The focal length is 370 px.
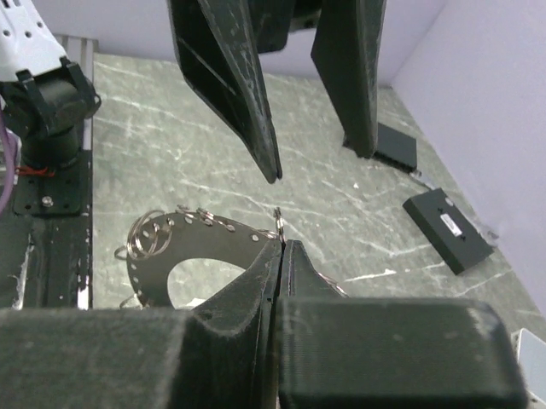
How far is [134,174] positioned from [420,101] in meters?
0.688

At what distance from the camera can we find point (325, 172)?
2.234 feet

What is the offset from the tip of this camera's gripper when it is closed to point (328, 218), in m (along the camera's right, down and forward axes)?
(0.087, 0.005, 0.466)

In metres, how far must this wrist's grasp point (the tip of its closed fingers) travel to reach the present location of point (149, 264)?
0.358

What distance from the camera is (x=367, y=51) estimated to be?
159 millimetres

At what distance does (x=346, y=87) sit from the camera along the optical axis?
0.577 feet

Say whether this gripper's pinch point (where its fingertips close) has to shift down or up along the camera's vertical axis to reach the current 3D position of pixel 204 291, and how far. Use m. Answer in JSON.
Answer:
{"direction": "down", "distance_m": 0.093}

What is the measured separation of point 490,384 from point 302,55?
88.3 cm

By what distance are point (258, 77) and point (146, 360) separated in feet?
0.439

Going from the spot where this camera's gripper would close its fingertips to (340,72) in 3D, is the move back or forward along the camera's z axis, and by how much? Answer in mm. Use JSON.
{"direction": "forward", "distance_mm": 27}

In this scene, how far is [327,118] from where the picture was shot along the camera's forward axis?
0.787 meters

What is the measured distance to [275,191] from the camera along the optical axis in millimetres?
617

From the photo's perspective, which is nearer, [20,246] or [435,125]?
[20,246]

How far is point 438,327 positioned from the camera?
0.032 metres

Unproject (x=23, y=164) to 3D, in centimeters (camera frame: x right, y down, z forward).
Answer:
(-32.3, -5.2, 50.3)

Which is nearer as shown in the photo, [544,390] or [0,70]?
[0,70]

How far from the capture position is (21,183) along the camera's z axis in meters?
0.487

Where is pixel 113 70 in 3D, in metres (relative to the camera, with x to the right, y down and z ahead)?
(-0.285, -0.242, 0.684)

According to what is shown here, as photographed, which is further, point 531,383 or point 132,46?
point 132,46

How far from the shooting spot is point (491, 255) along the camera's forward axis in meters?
0.679

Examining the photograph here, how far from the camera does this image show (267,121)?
0.155 metres

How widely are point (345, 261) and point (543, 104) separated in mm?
459

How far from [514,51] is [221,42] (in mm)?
749

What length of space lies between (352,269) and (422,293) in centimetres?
12.4

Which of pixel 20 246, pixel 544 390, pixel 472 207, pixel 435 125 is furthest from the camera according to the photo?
pixel 435 125

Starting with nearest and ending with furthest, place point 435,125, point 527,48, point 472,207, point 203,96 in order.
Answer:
point 203,96 → point 527,48 → point 472,207 → point 435,125

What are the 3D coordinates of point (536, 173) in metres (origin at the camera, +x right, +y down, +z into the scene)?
(0.480, -0.057, 0.636)
